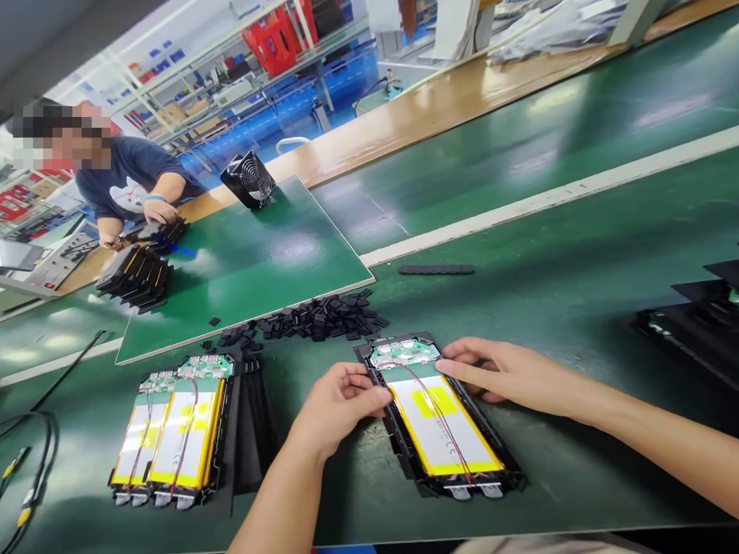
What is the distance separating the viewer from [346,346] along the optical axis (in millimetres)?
387

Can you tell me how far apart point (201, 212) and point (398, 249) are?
0.853 m

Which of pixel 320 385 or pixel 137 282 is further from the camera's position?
pixel 137 282

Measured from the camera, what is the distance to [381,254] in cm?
48.0

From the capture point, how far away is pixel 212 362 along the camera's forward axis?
10.51 inches

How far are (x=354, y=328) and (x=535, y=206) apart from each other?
1.301ft

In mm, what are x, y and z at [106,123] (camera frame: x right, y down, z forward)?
(-981, -798, 652)

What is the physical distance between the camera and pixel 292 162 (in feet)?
9.943

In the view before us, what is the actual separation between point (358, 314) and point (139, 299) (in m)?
0.541

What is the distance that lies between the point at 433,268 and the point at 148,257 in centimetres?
69.1

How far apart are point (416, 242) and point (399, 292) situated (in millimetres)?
135

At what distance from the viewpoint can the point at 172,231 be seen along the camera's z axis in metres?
0.653

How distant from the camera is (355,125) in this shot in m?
2.051

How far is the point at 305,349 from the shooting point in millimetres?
392

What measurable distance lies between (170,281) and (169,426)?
1.616ft

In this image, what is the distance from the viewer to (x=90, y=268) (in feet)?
2.852

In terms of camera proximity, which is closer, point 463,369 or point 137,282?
point 463,369

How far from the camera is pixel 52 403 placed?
0.384 metres

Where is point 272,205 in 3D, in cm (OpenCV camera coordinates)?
(-29.8, -30.6, 71.2)

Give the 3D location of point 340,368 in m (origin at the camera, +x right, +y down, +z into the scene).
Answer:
(-0.038, 0.157, 0.318)
